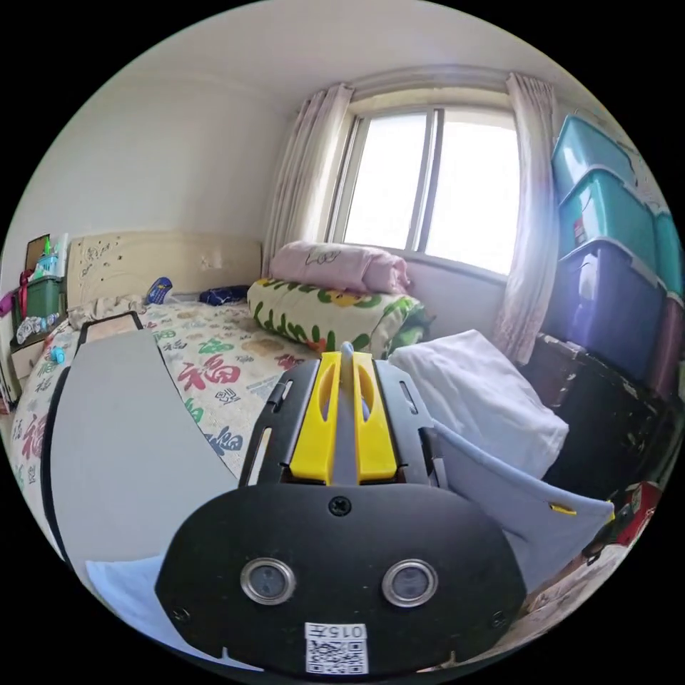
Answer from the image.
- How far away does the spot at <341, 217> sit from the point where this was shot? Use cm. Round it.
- 201 cm.
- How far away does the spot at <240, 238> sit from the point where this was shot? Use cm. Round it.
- 215 cm.
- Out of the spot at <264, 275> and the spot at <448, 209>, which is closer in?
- The spot at <448, 209>.
